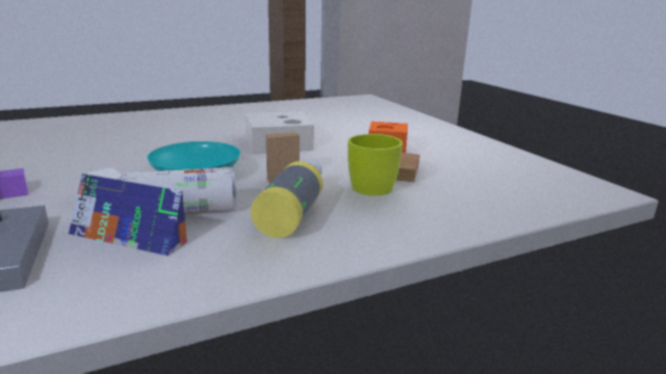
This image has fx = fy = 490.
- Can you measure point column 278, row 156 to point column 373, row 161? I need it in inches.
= 5.5
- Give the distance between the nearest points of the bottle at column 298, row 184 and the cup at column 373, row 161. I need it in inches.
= 1.5
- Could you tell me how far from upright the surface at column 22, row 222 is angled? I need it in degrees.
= 90
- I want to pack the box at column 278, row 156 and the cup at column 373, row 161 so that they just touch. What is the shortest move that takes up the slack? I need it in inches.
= 2.8
